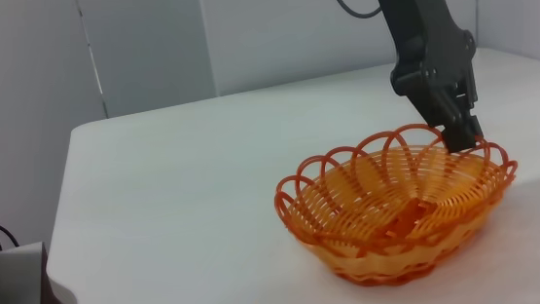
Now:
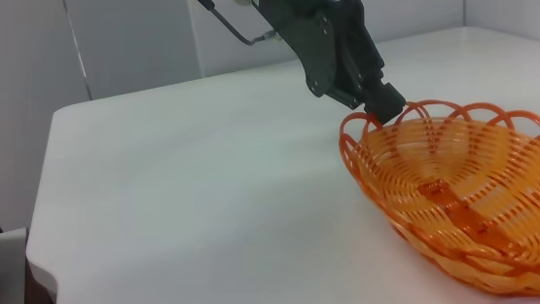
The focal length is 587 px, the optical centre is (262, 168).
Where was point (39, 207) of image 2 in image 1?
[58, 224]
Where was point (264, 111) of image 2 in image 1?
[278, 130]
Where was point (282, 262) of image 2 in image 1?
[296, 283]
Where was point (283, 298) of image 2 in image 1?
out of view
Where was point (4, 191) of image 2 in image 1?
[21, 205]
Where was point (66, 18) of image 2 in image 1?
[84, 36]
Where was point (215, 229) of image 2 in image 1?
[230, 249]
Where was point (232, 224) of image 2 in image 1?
[246, 244]
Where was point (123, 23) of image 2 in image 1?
[139, 41]
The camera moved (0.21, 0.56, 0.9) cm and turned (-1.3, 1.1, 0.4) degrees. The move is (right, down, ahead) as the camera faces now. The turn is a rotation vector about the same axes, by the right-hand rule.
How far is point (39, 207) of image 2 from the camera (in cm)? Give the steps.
In image 1: (58, 224)
Lens distortion: small
Corrected for the turn = (58, 224) rotated by (1.3, -1.1, -0.4) degrees = (46, 212)
Parallax in x = 46 - 39 = 7 px, too small to triangulate
Estimated depth: about 47.9 cm
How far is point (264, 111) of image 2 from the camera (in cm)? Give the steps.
In image 1: (278, 130)
Lens distortion: small
Corrected for the turn = (278, 130) rotated by (1.3, -1.1, -0.4) degrees = (266, 117)
Parallax in y = 117 - 111 = 6 px, too small to triangulate
Estimated depth: about 62.6 cm
